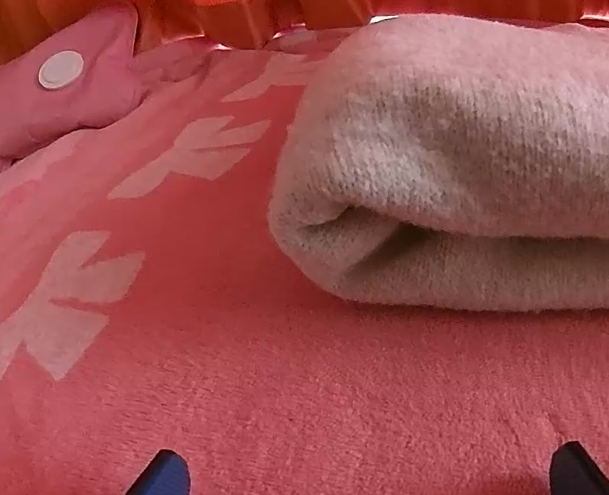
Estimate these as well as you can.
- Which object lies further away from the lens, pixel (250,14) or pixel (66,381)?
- Of pixel (250,14) and pixel (66,381), the one farther from the camera is pixel (250,14).
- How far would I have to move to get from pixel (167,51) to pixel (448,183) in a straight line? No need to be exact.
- A string stretched from pixel (167,51) to pixel (448,183) would measure 44 centimetres.
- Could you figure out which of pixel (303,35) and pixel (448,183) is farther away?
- Of pixel (303,35) and pixel (448,183), the more distant from the viewpoint is pixel (303,35).
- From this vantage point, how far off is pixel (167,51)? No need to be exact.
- Pixel (167,51) has a depth from the camera of 47 centimetres.
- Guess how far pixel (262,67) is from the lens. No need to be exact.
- Pixel (262,67) has a depth from the camera of 45 centimetres.
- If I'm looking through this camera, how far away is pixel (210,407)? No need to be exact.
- The range from the camera to pixel (210,407) is 15 centimetres.
